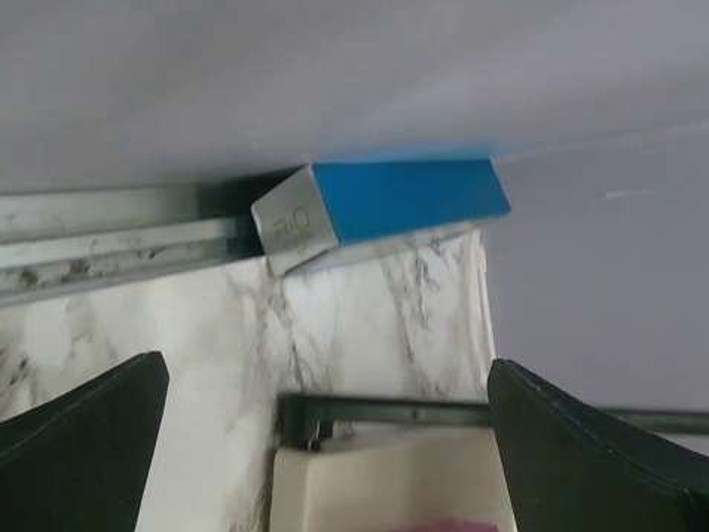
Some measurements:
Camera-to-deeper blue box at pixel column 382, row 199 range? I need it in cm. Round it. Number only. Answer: 30
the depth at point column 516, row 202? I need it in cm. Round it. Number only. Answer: 48
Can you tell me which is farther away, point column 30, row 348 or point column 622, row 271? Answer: point column 622, row 271
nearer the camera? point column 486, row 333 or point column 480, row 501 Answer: point column 480, row 501
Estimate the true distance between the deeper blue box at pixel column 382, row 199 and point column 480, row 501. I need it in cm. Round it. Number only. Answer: 23
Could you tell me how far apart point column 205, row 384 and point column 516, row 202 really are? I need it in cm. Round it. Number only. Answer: 32
